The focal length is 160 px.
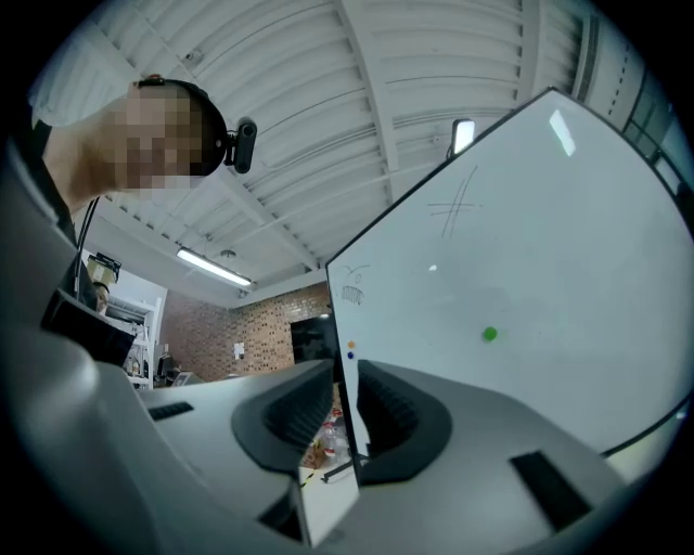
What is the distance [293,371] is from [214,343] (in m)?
4.771

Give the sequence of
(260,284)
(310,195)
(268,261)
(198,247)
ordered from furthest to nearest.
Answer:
1. (260,284)
2. (268,261)
3. (198,247)
4. (310,195)

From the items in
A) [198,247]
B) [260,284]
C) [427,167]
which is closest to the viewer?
[427,167]

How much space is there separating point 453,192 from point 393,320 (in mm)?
431

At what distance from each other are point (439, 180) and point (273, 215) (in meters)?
1.995

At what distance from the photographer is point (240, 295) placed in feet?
11.111

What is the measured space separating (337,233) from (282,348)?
213.9 centimetres

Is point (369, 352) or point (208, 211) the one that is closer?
point (369, 352)

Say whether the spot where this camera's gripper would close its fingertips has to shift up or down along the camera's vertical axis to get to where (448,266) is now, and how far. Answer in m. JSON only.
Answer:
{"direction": "up", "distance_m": 0.079}

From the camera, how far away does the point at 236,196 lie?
139.0cm

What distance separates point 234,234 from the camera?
6.604 feet

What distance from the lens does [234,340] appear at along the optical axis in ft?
9.882

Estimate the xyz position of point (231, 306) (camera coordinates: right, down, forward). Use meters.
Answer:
(-2.702, 0.714, 3.353)

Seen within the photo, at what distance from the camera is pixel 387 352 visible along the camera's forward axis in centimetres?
49.3

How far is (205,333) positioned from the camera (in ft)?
11.324

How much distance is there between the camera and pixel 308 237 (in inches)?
97.21

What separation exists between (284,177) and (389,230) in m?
1.520

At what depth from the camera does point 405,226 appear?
1.709 feet

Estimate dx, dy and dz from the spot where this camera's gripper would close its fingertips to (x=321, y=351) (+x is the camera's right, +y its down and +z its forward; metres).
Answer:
(-0.264, 0.758, 1.541)

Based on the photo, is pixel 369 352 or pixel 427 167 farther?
pixel 427 167

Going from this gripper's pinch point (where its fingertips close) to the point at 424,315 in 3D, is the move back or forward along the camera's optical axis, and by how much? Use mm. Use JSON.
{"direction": "forward", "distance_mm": 319}

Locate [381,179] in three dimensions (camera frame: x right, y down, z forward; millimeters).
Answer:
(334, -943, 1454)

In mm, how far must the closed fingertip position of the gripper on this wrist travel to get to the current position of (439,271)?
407

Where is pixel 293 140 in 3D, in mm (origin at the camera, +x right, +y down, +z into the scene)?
(-483, -1222, 1194)

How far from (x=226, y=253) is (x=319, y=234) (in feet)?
4.346

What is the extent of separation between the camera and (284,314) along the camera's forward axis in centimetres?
281.1

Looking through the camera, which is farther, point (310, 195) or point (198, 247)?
point (198, 247)
